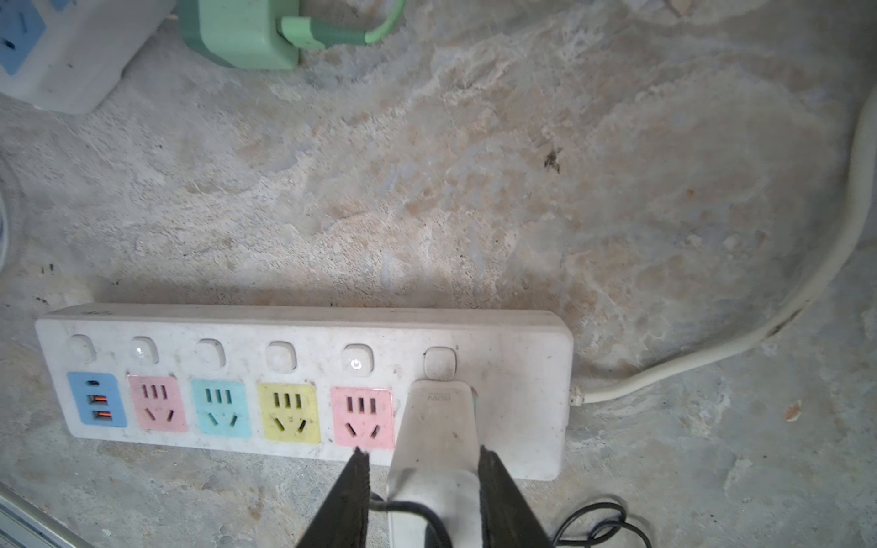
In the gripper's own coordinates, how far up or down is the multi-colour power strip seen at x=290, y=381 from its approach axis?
Down by 0.029 meters
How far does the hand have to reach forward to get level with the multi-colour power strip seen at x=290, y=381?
Roughly 0.067 meters
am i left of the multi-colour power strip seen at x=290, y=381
No
